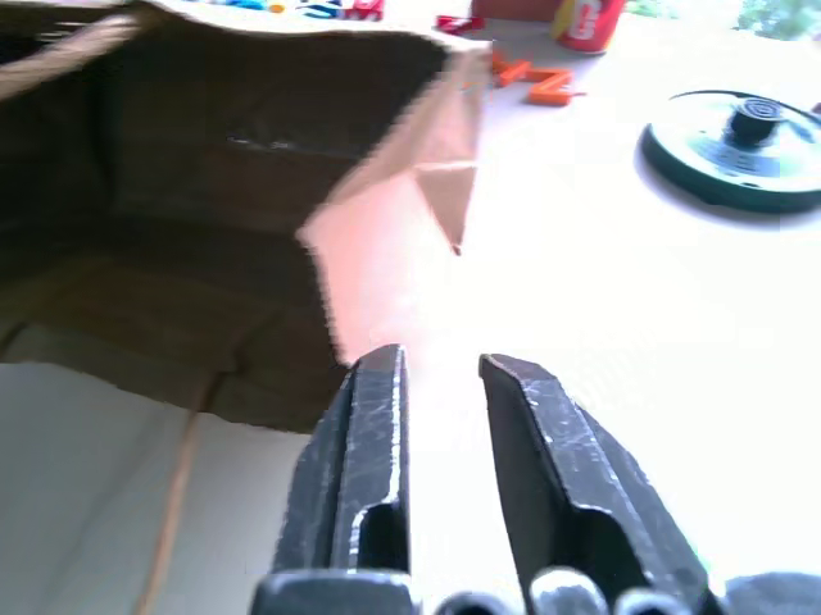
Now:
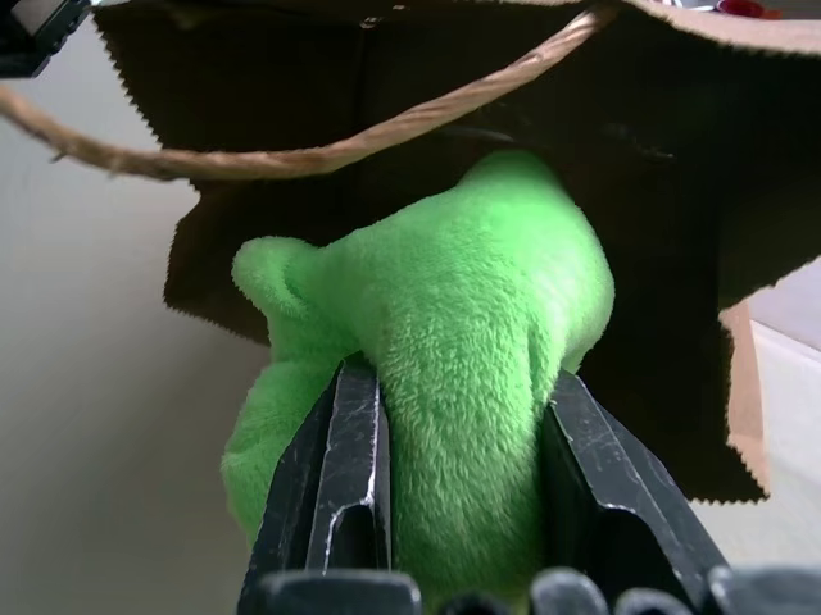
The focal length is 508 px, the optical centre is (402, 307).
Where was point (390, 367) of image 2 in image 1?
moved
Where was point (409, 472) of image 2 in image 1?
moved
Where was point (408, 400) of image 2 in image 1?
moved
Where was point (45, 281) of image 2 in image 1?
out of view
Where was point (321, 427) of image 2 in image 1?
on the gripper
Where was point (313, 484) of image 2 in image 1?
on the gripper
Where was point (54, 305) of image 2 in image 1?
out of view
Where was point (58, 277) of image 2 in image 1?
out of view
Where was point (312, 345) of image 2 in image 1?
out of view
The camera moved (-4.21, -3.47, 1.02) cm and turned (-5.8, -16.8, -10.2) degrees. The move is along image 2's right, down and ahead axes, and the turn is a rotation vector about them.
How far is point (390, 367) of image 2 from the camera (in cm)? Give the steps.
Match in image 1: it moved, so can't triangulate
Estimated depth ~ 7.5 cm
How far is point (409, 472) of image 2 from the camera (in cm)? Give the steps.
Match in image 1: it moved, so can't triangulate
Estimated depth ~ 6.8 cm
